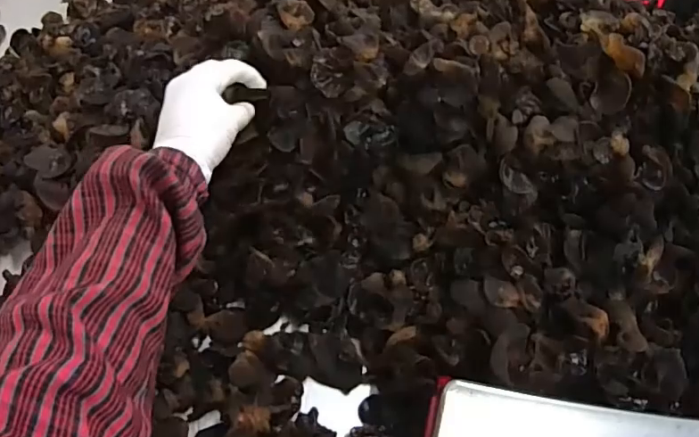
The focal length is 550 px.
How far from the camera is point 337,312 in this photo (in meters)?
0.483

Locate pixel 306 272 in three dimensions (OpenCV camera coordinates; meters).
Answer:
(-0.038, 0.048, 0.484)

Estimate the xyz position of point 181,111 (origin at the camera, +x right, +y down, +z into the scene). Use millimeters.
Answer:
(-127, -81, 395)

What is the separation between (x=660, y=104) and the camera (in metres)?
0.416

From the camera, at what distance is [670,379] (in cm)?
41.3

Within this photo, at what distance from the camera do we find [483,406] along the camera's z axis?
35.8 cm

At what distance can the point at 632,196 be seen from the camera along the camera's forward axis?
0.414m

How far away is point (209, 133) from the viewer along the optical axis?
390mm

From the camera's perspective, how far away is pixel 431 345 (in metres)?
0.440

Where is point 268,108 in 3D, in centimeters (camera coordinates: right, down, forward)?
(-7.1, -9.6, 46.9)

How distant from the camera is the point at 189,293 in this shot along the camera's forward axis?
46.8cm

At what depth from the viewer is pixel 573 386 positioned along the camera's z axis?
0.425m
